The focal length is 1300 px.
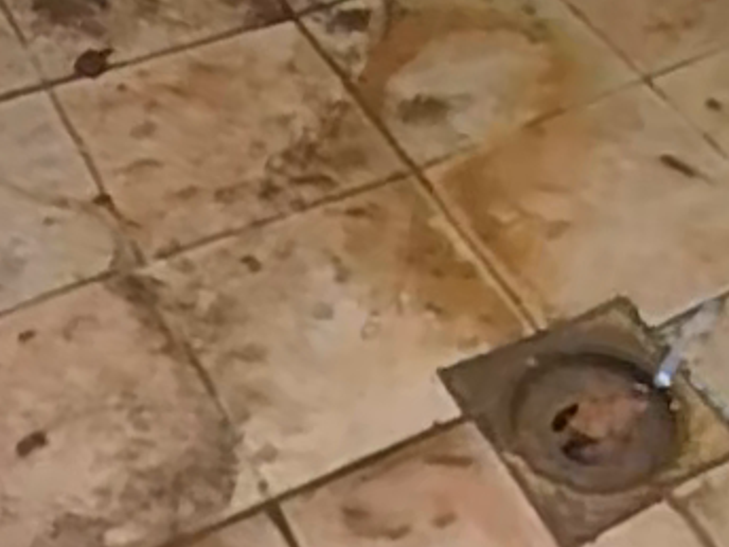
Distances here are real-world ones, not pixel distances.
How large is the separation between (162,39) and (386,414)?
0.28 meters

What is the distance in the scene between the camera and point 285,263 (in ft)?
2.08

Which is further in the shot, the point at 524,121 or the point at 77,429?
the point at 524,121

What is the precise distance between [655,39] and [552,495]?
12.21 inches

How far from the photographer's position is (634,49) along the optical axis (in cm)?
72.7

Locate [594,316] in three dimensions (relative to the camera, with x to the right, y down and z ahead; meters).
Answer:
(0.108, 0.021, 0.610)

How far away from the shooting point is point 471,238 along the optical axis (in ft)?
2.12

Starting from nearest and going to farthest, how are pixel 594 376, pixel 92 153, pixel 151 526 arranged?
pixel 151 526 → pixel 594 376 → pixel 92 153

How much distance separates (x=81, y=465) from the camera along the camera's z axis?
22.00 inches

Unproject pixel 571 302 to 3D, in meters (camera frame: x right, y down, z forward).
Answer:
(0.098, 0.014, 0.616)

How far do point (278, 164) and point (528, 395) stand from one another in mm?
184

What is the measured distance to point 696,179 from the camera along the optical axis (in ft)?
2.19

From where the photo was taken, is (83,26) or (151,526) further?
(83,26)

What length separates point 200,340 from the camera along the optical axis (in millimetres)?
603

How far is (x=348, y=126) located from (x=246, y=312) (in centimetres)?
13.6

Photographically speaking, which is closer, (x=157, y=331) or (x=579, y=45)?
(x=157, y=331)

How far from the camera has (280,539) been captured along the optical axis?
1.763ft

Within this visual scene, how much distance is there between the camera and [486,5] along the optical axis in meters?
0.76

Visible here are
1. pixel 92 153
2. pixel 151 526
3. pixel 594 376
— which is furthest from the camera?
pixel 92 153

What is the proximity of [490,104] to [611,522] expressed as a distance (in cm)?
25.5

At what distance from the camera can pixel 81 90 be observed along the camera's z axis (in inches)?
28.02

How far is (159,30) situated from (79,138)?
95mm

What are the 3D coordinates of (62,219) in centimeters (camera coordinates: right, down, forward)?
(-14.8, -2.7, 65.2)
